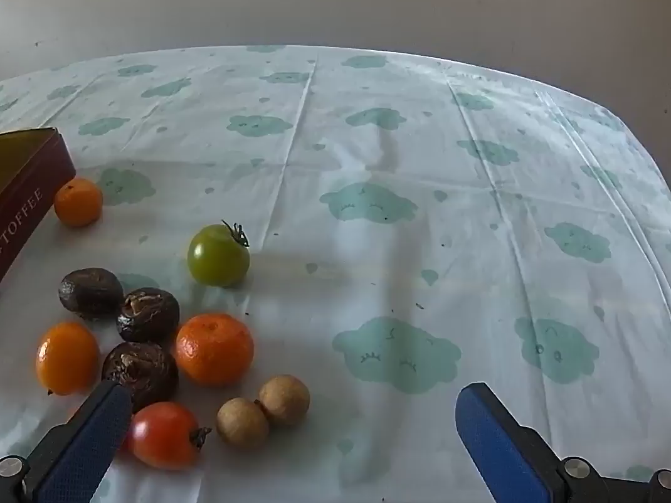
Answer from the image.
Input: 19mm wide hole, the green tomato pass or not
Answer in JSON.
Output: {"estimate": false}
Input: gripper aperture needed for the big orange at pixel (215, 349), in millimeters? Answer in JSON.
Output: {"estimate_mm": 38}
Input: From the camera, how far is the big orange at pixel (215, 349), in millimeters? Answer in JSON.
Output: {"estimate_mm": 175}
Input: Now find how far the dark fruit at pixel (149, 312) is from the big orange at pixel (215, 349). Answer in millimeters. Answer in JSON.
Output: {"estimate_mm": 48}
